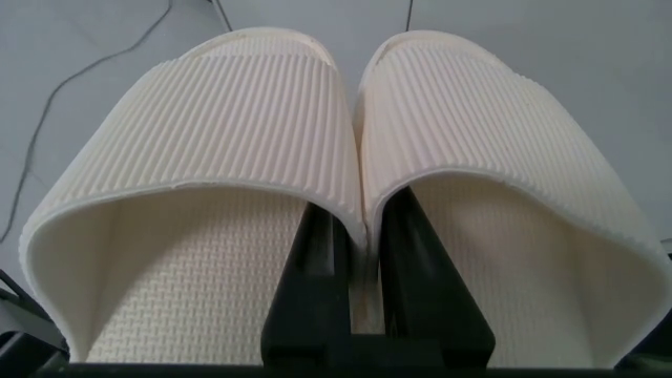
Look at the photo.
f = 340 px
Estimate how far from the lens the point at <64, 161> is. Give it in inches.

33.1 in

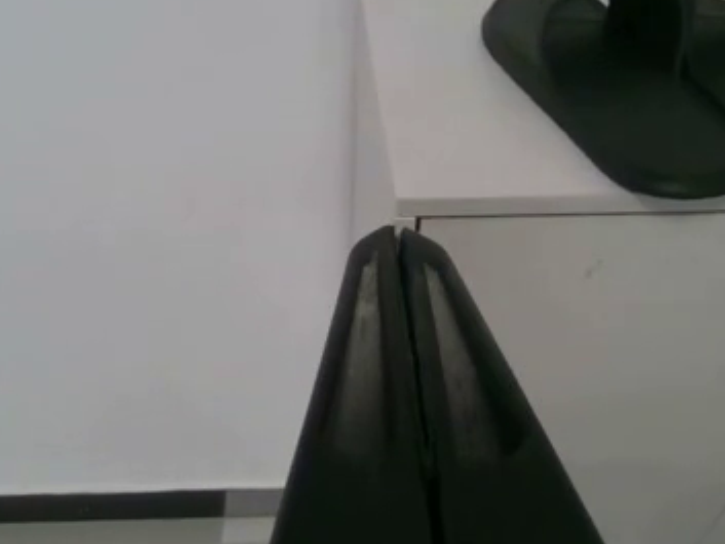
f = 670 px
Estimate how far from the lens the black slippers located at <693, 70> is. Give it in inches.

12.1 in

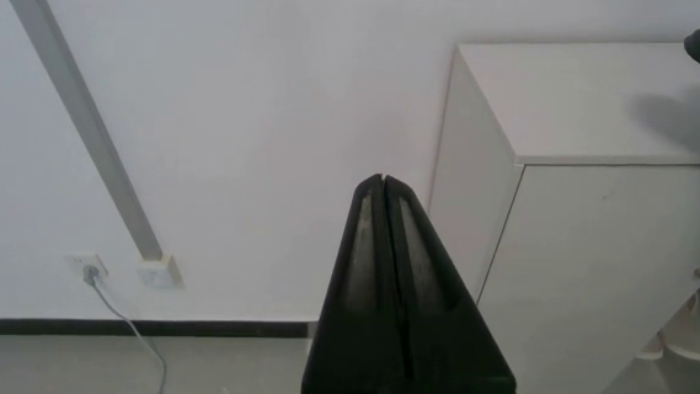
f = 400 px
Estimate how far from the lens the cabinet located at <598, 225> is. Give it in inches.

14.2 in

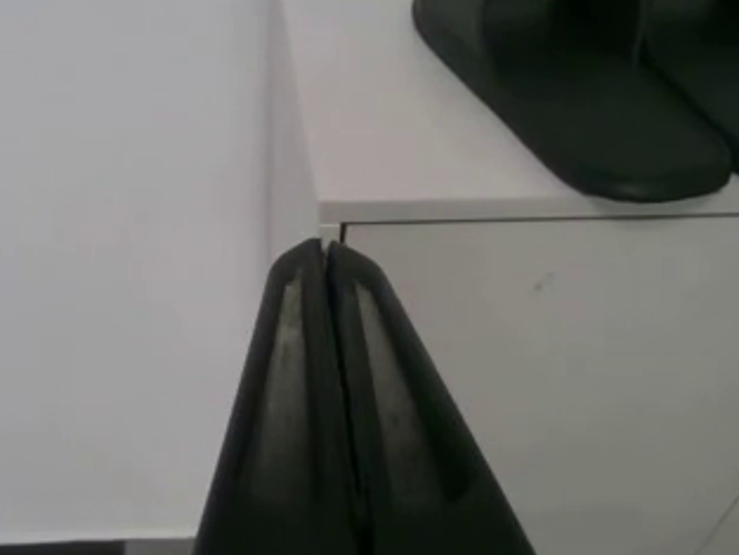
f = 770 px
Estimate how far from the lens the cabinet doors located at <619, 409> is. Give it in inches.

13.8 in

